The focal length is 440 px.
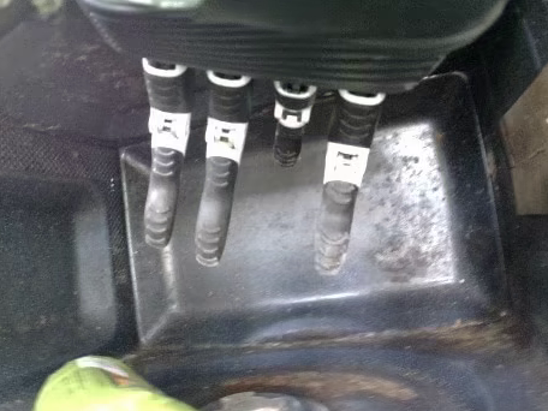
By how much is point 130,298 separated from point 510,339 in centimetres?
27.7

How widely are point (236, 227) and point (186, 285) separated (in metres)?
0.066

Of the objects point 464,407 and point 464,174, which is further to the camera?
point 464,174

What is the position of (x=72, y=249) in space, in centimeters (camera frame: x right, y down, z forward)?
(-14.9, 3.5, 30.8)

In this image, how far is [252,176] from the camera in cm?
35.0

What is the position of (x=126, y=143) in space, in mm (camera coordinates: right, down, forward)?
(-126, -52, 362)

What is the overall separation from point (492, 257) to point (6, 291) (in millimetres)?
328

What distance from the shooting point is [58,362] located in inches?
10.51

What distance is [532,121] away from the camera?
0.562 ft

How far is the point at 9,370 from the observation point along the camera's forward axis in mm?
232

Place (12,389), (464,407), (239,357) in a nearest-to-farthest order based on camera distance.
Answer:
(464,407), (12,389), (239,357)

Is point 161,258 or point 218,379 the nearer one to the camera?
point 218,379

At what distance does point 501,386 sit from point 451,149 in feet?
0.610

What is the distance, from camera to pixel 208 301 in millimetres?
358

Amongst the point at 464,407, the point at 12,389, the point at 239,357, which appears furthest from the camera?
the point at 239,357

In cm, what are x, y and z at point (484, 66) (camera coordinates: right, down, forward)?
(12.6, -8.0, 23.6)

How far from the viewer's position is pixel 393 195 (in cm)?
32.6

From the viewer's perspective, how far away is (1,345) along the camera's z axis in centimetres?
23.3

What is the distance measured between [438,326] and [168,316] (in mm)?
214

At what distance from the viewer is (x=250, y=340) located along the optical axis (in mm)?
332

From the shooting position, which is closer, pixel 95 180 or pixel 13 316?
pixel 13 316

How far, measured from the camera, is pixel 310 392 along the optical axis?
233mm

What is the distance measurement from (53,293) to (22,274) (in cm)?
2.9
